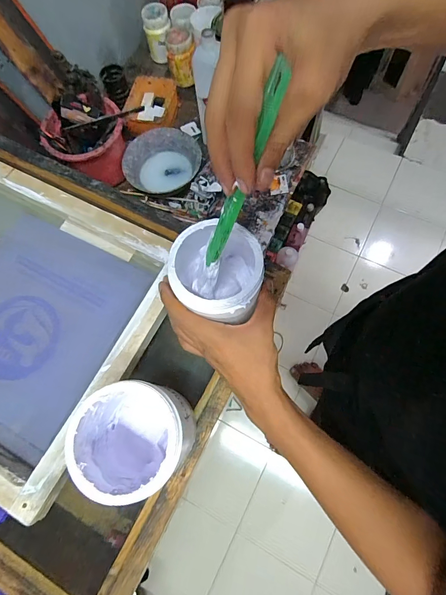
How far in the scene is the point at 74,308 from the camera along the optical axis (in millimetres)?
459

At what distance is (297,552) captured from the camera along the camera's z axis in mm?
1143

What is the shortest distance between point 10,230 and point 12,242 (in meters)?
0.021

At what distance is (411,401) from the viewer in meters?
0.426

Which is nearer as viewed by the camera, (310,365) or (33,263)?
(33,263)

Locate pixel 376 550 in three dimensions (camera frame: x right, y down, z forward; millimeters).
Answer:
(132, 218, 280)

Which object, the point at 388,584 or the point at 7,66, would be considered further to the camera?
the point at 7,66

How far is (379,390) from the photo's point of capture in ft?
1.466

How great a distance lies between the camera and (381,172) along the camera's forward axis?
1.621m

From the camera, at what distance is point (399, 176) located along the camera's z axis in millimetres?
1616

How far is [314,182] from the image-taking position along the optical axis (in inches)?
55.08

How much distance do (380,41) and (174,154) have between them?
0.539 m

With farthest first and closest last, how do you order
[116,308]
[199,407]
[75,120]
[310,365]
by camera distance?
[310,365] > [75,120] > [116,308] > [199,407]

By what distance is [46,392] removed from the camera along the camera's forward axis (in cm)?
42.4

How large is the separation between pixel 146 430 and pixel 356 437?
0.272 metres

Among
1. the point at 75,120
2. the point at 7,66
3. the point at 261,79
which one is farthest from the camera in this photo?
the point at 7,66

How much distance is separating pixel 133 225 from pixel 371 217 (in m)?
1.433

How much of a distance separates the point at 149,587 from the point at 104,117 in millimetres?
1441

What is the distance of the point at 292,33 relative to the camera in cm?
17.9

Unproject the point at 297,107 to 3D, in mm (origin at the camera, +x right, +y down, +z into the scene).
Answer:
(46, -118, 200)

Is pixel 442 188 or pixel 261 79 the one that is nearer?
pixel 261 79

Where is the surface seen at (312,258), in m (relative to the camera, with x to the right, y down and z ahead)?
(0.411, -0.179, 1.481)

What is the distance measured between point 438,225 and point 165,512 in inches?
67.33
